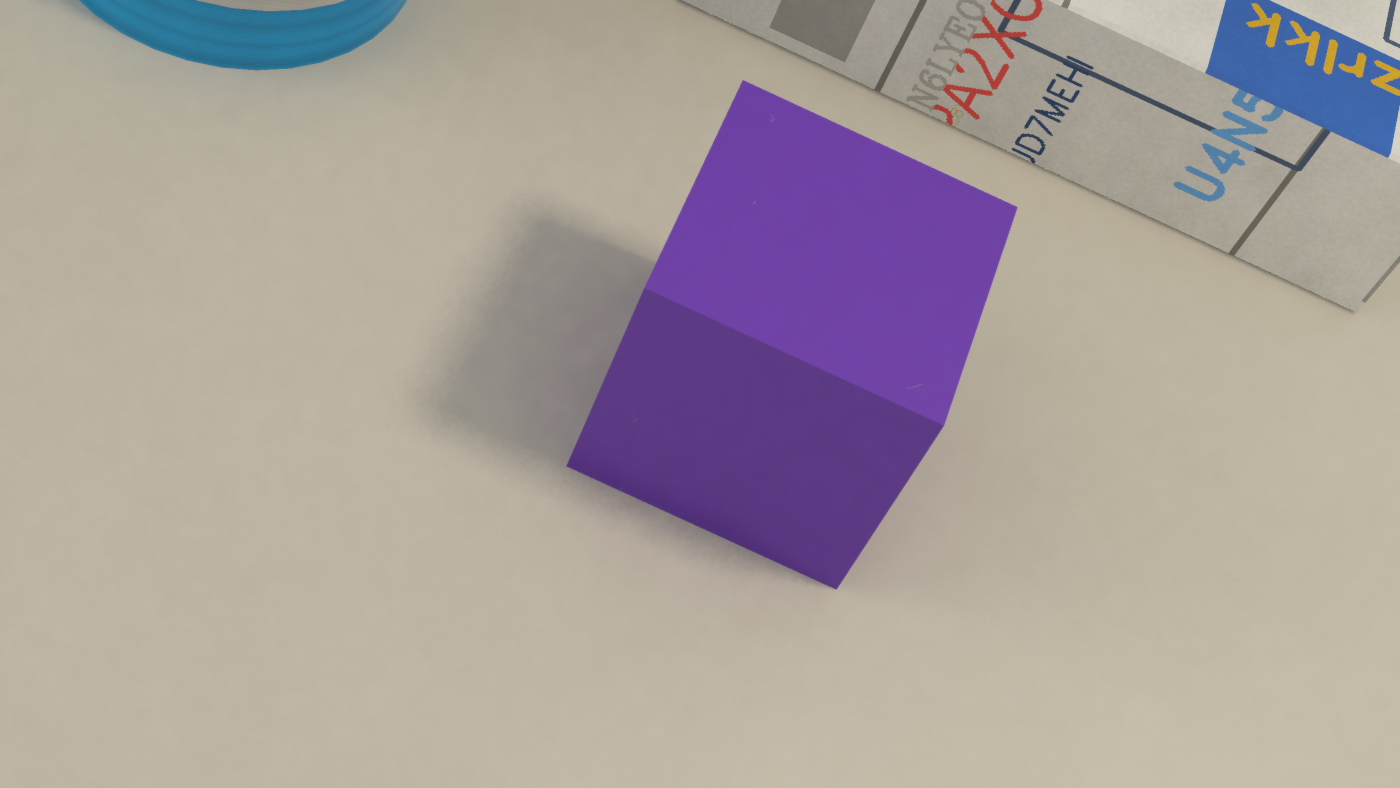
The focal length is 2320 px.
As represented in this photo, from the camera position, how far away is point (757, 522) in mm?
369

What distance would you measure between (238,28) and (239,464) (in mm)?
82

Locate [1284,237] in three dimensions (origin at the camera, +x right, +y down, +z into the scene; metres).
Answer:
(0.111, -0.030, 0.439)

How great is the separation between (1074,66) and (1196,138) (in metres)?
0.027

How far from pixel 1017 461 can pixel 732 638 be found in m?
0.068

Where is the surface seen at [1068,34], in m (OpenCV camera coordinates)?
(0.067, -0.065, 0.420)

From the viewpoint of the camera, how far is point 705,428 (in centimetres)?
35.6

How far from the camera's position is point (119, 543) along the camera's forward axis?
1.127 feet

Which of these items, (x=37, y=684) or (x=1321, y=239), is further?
(x=1321, y=239)

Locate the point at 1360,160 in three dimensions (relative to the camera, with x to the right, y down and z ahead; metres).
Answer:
(0.120, -0.042, 0.420)

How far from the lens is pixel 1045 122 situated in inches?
17.18

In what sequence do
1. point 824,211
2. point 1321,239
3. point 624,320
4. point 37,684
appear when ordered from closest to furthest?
point 37,684 < point 824,211 < point 624,320 < point 1321,239

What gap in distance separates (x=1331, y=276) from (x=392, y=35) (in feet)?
0.598

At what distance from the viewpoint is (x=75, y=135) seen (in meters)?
0.384

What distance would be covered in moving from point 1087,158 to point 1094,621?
3.87 inches

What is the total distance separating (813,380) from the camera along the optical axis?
34.0 centimetres

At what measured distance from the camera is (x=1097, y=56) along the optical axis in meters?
0.421

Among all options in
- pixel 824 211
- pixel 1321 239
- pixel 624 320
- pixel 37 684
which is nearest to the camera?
pixel 37 684

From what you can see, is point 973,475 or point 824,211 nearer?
point 824,211

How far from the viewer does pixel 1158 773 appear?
37.3cm

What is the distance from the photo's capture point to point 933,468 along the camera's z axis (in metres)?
0.396

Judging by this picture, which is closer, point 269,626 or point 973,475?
point 269,626

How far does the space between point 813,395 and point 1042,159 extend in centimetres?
12.1
